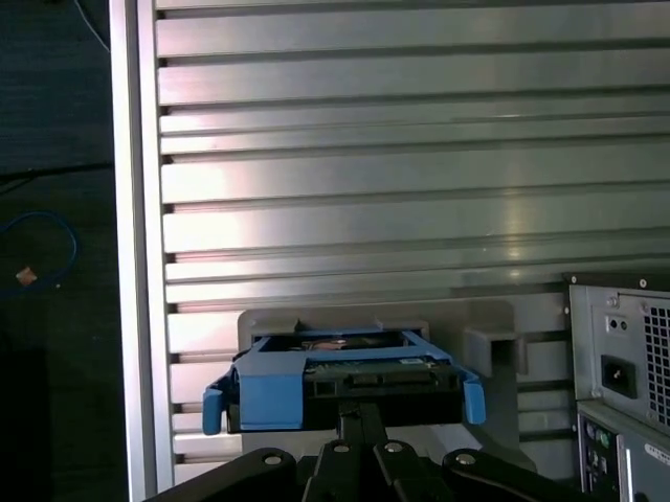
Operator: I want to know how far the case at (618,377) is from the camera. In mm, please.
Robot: About 293 mm.
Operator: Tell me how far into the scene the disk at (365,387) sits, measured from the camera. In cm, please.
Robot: About 17.6 cm.
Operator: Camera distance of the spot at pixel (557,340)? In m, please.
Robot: About 0.335 m.
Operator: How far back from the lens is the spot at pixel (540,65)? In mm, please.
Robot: About 337 mm.
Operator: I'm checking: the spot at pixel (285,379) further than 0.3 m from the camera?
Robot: No.
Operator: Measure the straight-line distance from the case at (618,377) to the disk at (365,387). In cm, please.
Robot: About 22.5 cm.
